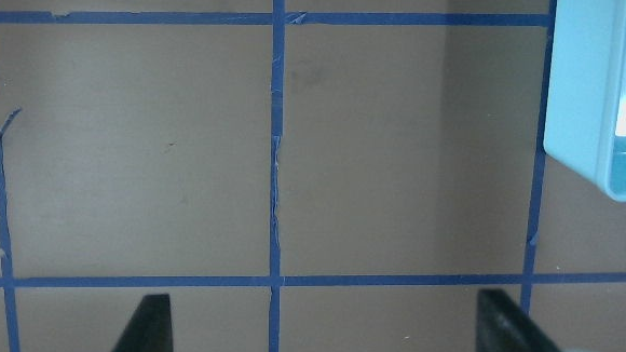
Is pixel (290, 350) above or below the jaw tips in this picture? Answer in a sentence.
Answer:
Pixel (290, 350) appears below the jaw tips in the picture.
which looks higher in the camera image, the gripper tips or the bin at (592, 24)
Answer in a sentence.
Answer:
The bin at (592, 24) is higher in the camera image.
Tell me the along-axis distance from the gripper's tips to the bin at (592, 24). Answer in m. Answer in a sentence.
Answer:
In the gripper's forward direction, the gap from the tips to the bin at (592, 24) measures 0.223m.
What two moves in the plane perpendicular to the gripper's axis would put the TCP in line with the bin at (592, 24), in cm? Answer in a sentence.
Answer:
The sideways and vertical offset from the gripper's axis to the bin at (592, 24) is 21.9cm right and 11.1cm up.
